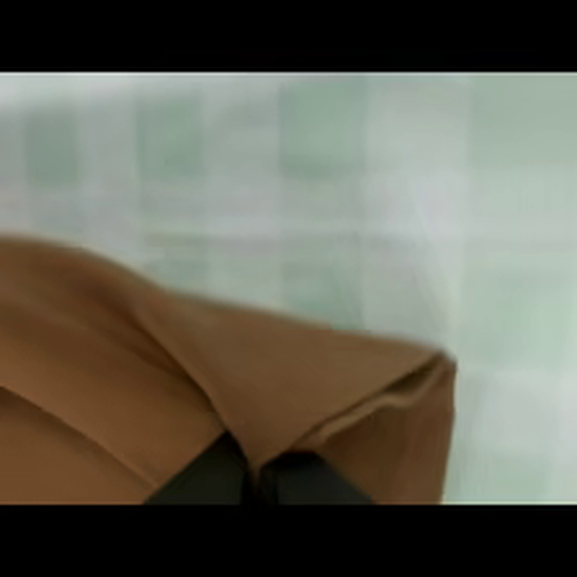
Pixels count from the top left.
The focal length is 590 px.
Checking: how far is the point at column 403, row 140 from my camera right now? A rough figure will do. Write numbers in words.
Two hundred thirty-seven millimetres
Checking: how far is the point at column 238, row 207 from my camera right now? A rough figure will do. Write numbers in words.
Two hundred seventy-seven millimetres
Checking: how far is the point at column 245, row 434 from my camera right now? A rough figure will do. Write numbers in words.
One hundred seventy-eight millimetres
Checking: how far is the point at column 392, row 354 from my camera right now? A rough figure will do. Write numbers in words.
Two hundred fifty millimetres
Checking: how far is the point at column 462, row 127 from my camera right now? A rough figure will do. Write numbers in words.
Two hundred twenty-six millimetres
Checking: how far is the point at column 32, row 99 from my camera right now? A rough figure will do. Write numbers in words.
Three hundred twenty-two millimetres
Find the depth of the point at column 372, row 220. A rough figure will do. Write numbers in words.
Two hundred forty-nine millimetres
need distance the point at column 372, row 220 to the point at column 392, row 354
A rough figure will do. Write numbers in words.
Fifty-seven millimetres
